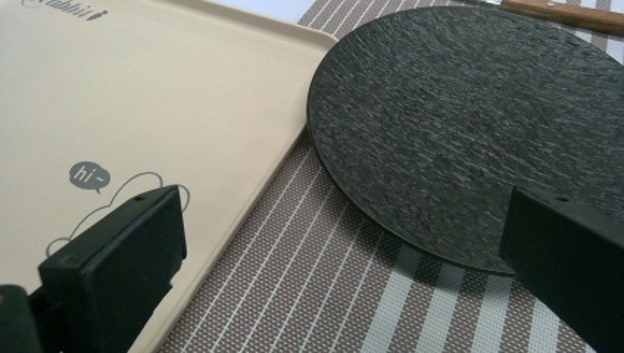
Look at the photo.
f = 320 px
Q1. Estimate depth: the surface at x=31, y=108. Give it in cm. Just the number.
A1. 24.6

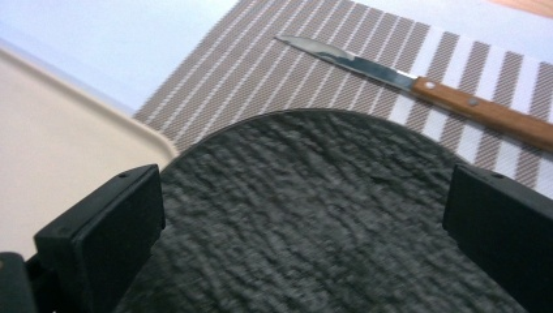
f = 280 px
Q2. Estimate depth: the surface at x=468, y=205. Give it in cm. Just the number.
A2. 8.2

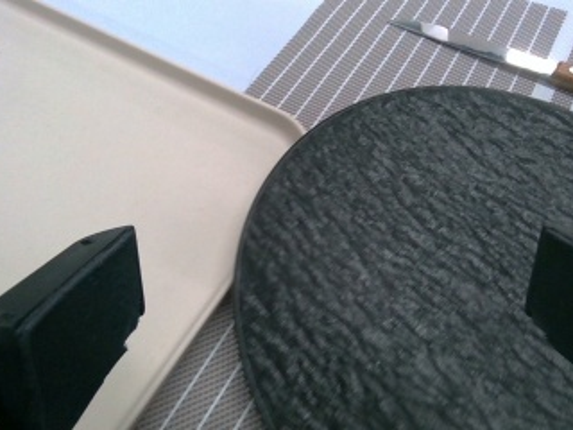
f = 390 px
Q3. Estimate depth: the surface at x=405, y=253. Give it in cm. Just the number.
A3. 17.4

